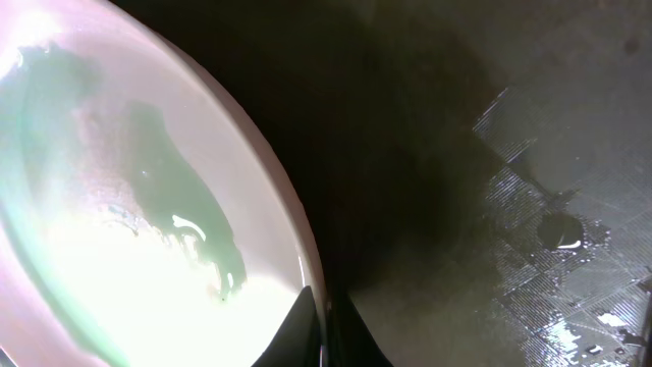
Depth estimate for the tray floor at (509, 153), please. (Unit: centimetres) No need to be exact. Reply in plain English.
Approximately 7 centimeters.
Depth estimate for the point at (216, 86), please. (Unit: centimetres) No need to be exact. Reply in plain English.
Approximately 9 centimeters.
Depth estimate for the plate at (121, 224), please. (Unit: centimetres) No need to be exact. Reply in plain English.
Approximately 12 centimeters.
Depth estimate for the point at (546, 135), please. (Unit: centimetres) No need to be exact. Reply in plain English.
Approximately 7 centimeters.
Depth estimate for the point at (571, 92), please. (Unit: centimetres) No need to be exact. Reply in plain English.
Approximately 7 centimeters.
